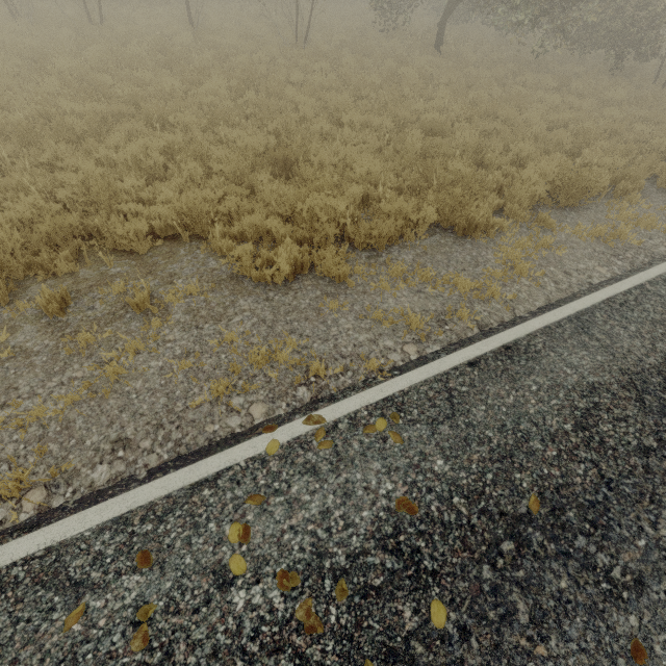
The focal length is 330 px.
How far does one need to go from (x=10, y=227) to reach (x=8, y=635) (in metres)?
5.34

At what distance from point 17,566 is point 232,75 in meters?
12.4

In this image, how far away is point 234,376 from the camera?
148 inches

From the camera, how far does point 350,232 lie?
5.13 metres

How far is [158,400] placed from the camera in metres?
3.55

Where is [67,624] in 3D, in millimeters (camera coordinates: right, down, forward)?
(-1781, 1955, 2230)

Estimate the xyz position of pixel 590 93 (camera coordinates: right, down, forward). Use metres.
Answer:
(9.35, -8.71, 12.09)

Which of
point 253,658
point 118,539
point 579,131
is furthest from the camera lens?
point 579,131

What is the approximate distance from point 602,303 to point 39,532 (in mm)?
6864

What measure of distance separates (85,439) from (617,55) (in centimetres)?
2221

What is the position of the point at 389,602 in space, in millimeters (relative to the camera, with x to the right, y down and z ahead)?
(409, 1942, 2404)

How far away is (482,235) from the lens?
5988 mm

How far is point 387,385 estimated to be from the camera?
368 centimetres

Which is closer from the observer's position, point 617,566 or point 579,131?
point 617,566

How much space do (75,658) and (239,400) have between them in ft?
6.89

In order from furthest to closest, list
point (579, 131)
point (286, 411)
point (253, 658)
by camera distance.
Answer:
point (579, 131) > point (286, 411) > point (253, 658)

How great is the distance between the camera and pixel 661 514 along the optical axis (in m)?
2.90

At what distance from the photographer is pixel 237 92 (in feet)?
30.9

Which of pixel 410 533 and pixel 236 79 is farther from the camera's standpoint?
pixel 236 79

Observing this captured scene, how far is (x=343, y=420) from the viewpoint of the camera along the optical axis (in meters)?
3.37

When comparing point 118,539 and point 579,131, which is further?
point 579,131

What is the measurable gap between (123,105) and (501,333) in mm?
9641

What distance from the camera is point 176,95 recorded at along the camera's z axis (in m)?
9.21
